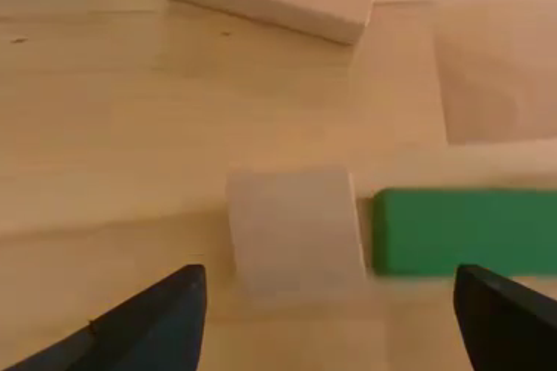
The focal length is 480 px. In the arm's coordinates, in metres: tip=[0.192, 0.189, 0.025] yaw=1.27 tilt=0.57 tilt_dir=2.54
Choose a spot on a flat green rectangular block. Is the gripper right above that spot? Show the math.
Flat green rectangular block: pixel (506, 232)
Going straight down, the gripper lands at: (300, 291)
Offset right in the picture ≈ 0.066 m
Offset up in the picture ≈ 0.018 m
Picture right, in the arm's axes = (cos(yaw), sin(yaw)) = (cos(1.27), sin(1.27)) = (0.296, 0.955)
Picture up, in the arm's axes = (-sin(yaw), cos(yaw)) = (-0.955, 0.296)
Move = offset right × picture right + offset up × picture up = 0.066 × (0.296, 0.955) + 0.018 × (-0.955, 0.296) = (0.002, 0.068) m
Goal = tip + move = (0.192, 0.189) + (0.002, 0.068) = (0.194, 0.257) m
Length of the move = √(0.002² + 0.068²) = 0.068 m
Lined up (within 0.02 m)? 0.068 ≥ 0.02, so no
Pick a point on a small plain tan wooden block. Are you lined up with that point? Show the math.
Small plain tan wooden block: pixel (296, 229)
Going straight down, the gripper lands at: (300, 291)
Offset right in the picture ≈ -0.002 m
Offset up in the picture ≈ 0.017 m
Picture right, in the arm's axes = (cos(yaw), sin(yaw)) = (cos(1.27), sin(1.27)) = (0.296, 0.955)
Picture up, in the arm's axes = (-sin(yaw), cos(yaw)) = (-0.955, 0.296)
Move = offset right × picture right + offset up × picture up = -0.002 × (0.296, 0.955) + 0.017 × (-0.955, 0.296) = (-0.017, 0.003) m
Goal = tip + move = (0.192, 0.189) + (-0.017, 0.003) = (0.175, 0.192) m
Length of the move = √((-0.017)² + 0.003²) = 0.017 m
Lined up (within 0.02 m)? 0.017 < 0.02, so yes
